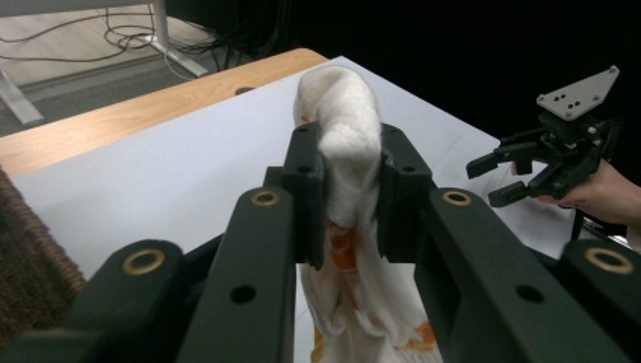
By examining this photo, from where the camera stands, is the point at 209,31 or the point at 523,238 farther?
the point at 209,31

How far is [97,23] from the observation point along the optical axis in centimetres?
189.1

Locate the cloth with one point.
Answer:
(343, 152)

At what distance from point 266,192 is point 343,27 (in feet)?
4.53

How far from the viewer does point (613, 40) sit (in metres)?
0.78

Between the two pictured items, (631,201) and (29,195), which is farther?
(631,201)

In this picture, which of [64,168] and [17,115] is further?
[17,115]

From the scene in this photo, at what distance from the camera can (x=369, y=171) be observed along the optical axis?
0.09 metres

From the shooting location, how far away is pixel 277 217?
69 mm

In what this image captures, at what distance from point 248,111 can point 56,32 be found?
6.283 ft

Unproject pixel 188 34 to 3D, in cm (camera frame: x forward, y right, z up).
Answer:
(202.2, -81.2, 91.2)

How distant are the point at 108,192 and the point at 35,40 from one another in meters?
1.91

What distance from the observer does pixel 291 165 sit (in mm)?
86

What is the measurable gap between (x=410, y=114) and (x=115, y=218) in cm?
47.0

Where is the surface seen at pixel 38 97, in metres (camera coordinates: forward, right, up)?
(1.328, -1.148, 0.341)

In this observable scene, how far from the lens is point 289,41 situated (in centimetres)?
155.5

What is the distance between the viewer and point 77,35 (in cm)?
174.5

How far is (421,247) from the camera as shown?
3.19 inches
